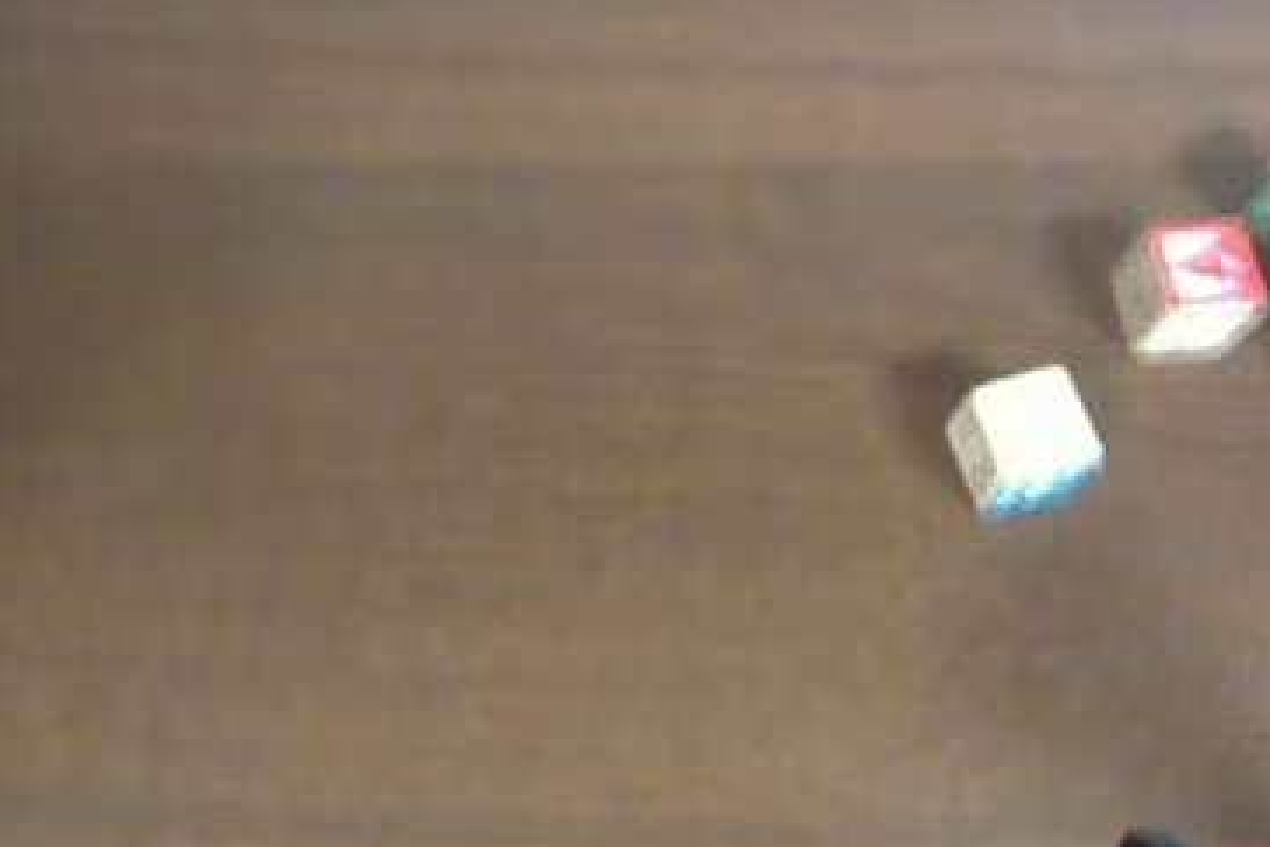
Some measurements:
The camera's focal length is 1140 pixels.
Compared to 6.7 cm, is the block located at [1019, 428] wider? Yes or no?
no
